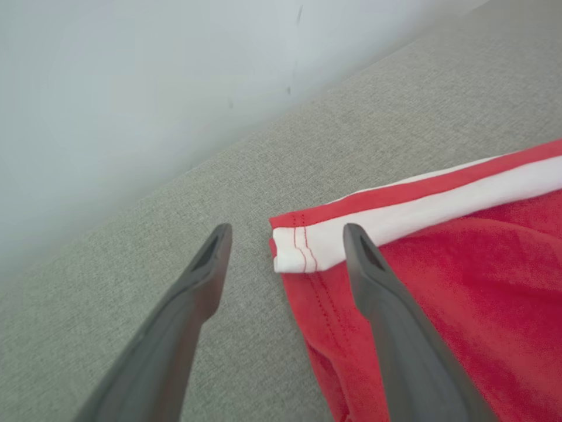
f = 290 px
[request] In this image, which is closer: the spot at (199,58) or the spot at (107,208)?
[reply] The spot at (199,58).
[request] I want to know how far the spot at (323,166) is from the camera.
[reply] 18.9 centimeters.
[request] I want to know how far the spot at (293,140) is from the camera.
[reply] 21.2 centimeters.
